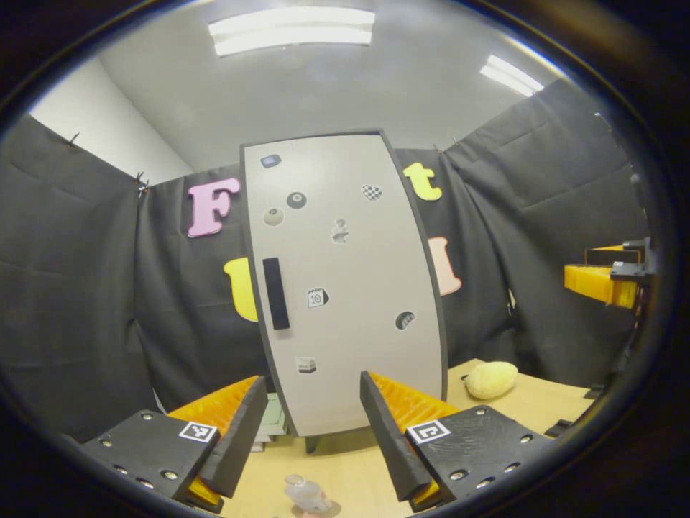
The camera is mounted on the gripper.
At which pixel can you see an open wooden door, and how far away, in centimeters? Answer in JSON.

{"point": null, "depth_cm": null}

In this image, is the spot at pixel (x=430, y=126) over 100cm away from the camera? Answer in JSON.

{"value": true}

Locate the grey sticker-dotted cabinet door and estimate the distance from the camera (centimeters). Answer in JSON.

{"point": [351, 288], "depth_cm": 48.4}

